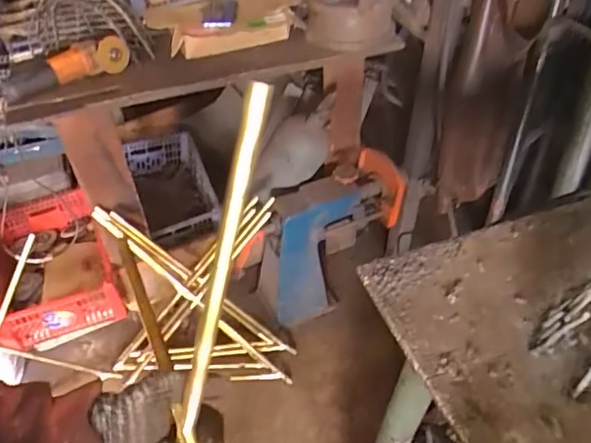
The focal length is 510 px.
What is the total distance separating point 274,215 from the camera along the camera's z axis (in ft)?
4.23

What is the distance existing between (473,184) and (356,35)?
0.42m

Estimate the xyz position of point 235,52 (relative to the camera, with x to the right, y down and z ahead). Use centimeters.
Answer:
(-13.1, -36.7, 110.2)

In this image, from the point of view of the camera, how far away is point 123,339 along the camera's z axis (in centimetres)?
145.2

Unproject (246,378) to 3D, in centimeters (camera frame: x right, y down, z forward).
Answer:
(-13.1, 41.9, 135.3)

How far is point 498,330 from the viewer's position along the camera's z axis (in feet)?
1.71

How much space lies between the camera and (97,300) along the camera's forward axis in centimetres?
126.5

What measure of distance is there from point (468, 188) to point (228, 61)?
611 millimetres

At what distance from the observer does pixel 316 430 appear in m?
1.27

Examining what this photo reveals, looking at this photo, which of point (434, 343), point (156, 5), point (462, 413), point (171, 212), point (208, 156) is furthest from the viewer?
point (208, 156)

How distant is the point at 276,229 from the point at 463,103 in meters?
0.52

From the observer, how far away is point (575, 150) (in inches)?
48.34

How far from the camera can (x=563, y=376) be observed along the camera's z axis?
1.607 ft

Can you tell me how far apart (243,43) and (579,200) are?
73.1 centimetres

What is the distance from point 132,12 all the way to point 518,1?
762 mm

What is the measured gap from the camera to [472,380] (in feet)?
1.58

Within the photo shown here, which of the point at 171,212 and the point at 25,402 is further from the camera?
the point at 171,212

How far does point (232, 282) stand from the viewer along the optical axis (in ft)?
4.90

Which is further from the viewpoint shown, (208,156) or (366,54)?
(208,156)

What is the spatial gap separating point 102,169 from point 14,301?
1.637 feet

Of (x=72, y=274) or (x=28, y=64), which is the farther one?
(x=72, y=274)

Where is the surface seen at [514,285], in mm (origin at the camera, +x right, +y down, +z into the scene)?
(231, 68, 557)

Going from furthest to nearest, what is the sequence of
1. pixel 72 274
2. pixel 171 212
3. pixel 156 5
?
pixel 171 212 → pixel 72 274 → pixel 156 5
